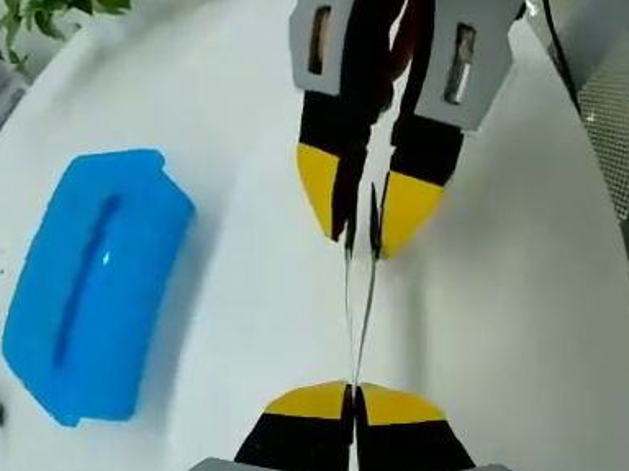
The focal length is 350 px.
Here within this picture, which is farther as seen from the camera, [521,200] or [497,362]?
[521,200]

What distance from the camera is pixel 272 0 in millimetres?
360

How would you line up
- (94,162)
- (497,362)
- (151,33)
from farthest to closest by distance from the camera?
(151,33) → (94,162) → (497,362)

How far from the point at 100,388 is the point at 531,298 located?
22.8 cm

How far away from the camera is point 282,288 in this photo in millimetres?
182

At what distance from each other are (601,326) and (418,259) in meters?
0.103

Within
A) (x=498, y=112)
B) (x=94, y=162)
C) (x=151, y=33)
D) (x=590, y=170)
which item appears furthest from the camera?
(x=151, y=33)

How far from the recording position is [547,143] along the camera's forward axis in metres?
0.171

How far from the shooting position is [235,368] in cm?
17.0

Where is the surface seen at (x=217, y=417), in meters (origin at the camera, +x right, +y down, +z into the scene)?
(-0.054, 0.096, 0.160)

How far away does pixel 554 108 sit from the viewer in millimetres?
180

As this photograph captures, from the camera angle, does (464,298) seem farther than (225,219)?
No

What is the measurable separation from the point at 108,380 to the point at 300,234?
0.463 feet

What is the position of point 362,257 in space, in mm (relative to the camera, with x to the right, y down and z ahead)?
(25, 12, 176)

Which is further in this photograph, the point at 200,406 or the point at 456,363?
the point at 200,406

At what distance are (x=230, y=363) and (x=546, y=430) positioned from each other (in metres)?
0.160

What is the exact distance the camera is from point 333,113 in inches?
4.87

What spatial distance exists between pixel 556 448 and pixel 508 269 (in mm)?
94

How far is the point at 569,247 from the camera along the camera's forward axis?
142 millimetres

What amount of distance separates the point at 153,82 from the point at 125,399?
1.095 ft

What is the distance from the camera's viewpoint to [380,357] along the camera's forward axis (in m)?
0.152

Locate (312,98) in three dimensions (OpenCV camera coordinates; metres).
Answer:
(-0.002, -0.052, 0.125)

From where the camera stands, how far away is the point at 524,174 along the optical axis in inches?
6.61
